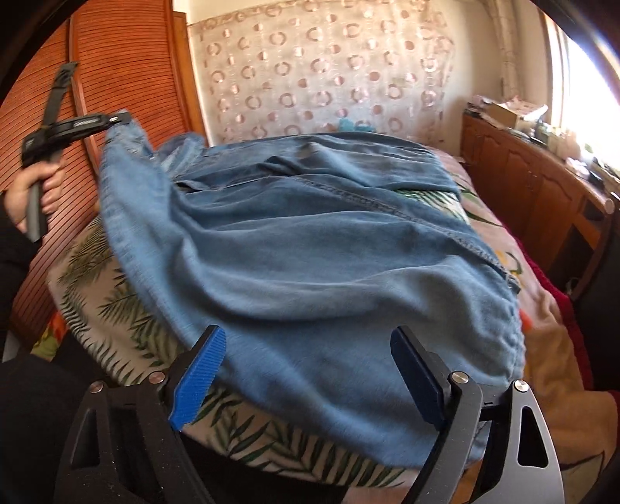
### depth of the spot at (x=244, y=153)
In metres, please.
0.370

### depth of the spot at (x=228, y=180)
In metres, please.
0.287

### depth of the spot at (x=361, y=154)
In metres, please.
0.301

